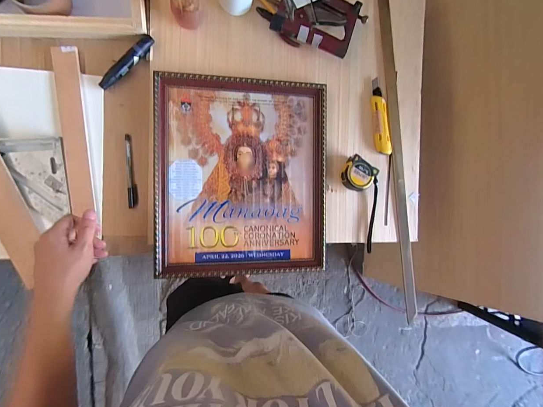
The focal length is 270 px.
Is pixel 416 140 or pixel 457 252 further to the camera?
pixel 457 252

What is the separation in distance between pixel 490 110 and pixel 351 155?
31.08 inches

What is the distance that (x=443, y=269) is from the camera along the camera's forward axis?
1.176m

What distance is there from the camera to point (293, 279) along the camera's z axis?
1.408m

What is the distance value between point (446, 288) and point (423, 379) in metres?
0.782

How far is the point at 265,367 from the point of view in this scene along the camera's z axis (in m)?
0.344

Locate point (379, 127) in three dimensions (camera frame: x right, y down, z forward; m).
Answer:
(0.238, -0.169, 0.605)

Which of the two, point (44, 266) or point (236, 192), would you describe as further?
point (236, 192)

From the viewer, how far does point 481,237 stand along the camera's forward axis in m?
1.055

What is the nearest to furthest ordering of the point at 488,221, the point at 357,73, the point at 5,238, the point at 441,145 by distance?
the point at 5,238 < the point at 357,73 < the point at 488,221 < the point at 441,145

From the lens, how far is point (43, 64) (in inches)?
19.56

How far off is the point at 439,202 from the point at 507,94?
0.444m

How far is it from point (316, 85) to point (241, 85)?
0.156 meters

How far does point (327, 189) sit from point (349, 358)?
34.2 centimetres

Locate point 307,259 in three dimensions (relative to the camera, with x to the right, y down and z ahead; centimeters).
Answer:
(7.7, 11.8, 58.8)

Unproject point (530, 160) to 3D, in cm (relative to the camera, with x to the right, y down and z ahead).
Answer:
(88.1, -14.7, 94.1)

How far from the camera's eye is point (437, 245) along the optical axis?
46.01 inches

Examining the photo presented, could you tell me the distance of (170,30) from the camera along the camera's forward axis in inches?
21.09

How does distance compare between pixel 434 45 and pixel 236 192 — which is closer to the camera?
pixel 236 192

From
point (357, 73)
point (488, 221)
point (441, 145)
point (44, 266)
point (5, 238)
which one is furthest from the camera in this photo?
point (441, 145)

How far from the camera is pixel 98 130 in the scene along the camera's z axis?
52.2 centimetres

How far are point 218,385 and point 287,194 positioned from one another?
372 mm

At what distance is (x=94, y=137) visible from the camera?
1.701ft
